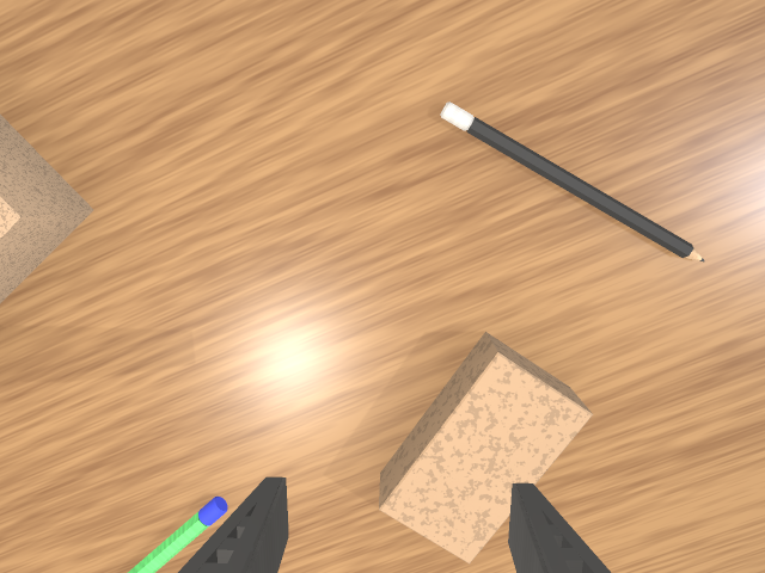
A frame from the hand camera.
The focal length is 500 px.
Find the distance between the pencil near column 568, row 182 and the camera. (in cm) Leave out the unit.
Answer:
21.9
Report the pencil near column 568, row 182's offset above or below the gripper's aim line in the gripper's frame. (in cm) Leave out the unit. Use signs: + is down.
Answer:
-7.4
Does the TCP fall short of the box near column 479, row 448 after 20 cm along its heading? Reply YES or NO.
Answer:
NO
